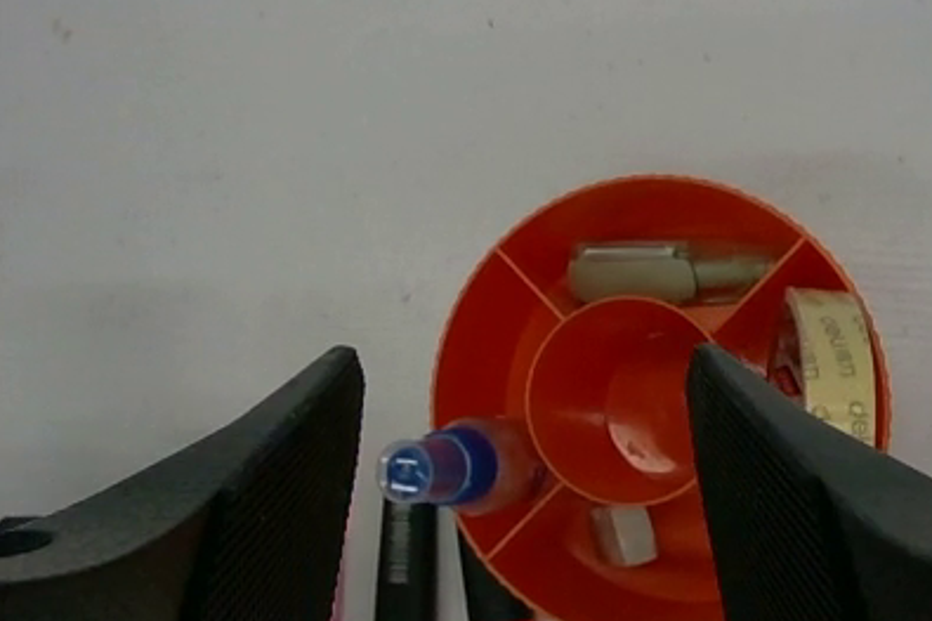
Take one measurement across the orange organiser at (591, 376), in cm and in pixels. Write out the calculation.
Physical size: about 14.7 cm
Edges: (537, 607), (701, 182)
Apparent size = sqrt((701 - 537)^2 + (607 - 182)^2) = 456 px
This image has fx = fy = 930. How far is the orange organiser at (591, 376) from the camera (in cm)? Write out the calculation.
Depth = focal length * physical size / apparent size = 930 * 14.7 / 456 = 30.0 cm
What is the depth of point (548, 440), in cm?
28.2
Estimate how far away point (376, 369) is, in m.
0.433
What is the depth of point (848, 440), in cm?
10.4
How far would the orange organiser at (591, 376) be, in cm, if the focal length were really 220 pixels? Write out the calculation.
Depth = focal length * physical size / apparent size = 220 * 14.7 / 456 = 7.1 cm
